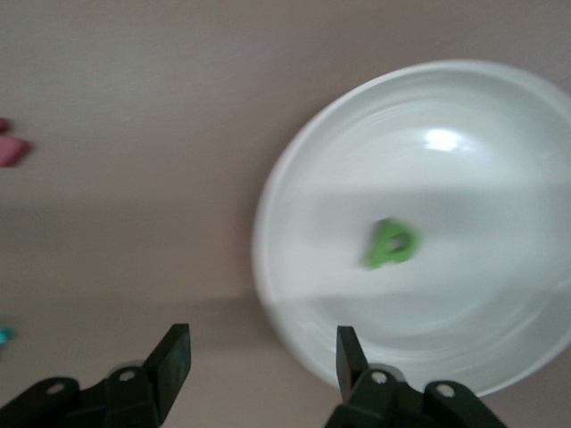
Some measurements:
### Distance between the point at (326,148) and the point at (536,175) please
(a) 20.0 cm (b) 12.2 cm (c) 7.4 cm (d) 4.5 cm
b

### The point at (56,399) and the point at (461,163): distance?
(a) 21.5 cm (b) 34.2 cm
a

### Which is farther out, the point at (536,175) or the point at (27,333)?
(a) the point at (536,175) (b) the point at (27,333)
b

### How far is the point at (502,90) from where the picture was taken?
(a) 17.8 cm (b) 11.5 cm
a

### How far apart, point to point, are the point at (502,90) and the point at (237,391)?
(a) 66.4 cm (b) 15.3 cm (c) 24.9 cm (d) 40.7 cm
c

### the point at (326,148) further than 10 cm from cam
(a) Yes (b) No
a

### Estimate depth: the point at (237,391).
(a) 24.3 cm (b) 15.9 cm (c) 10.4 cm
a

